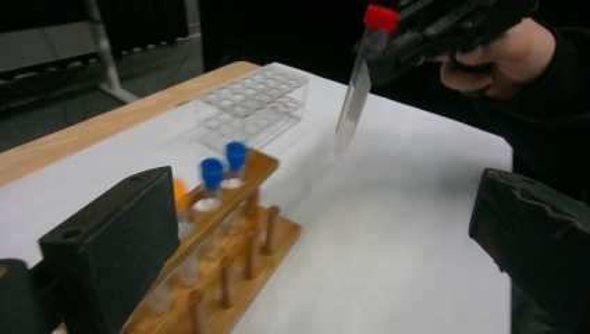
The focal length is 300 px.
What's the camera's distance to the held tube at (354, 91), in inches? 9.1 in
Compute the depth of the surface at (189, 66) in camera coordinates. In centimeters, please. 218.4 cm
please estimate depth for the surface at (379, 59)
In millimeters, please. 213 mm
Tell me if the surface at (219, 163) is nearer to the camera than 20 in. yes
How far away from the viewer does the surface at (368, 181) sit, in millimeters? 398 mm
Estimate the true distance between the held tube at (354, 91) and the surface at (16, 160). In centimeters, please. 43.7 cm
